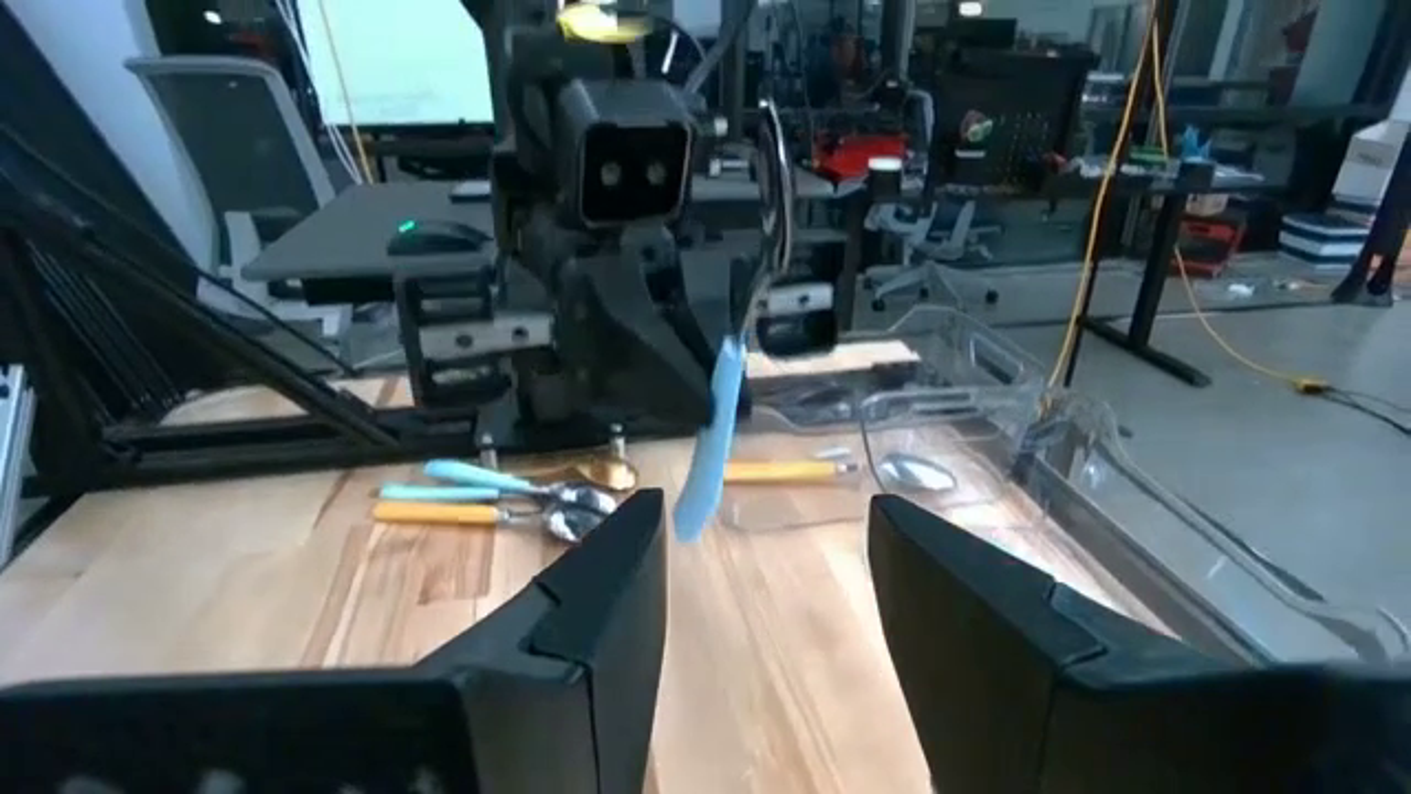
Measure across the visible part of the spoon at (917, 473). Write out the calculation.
Real span ≈ 6.3 cm
Edge pixels: (876, 465), (956, 481)
Apparent span = √((956 − 876)² + (481 − 465)²) = 82 px
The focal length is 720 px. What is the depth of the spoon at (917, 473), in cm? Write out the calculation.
Depth = focal length × real span ÷ apparent span = 720 × 6.3 ÷ 82 = 55.3 cm
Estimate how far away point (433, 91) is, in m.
2.830
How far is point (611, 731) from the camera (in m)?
0.067
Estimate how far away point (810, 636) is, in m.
0.422
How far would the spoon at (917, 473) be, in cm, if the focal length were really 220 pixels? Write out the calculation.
Depth = focal length × real span ÷ apparent span = 220 × 6.3 ÷ 82 = 16.9 cm
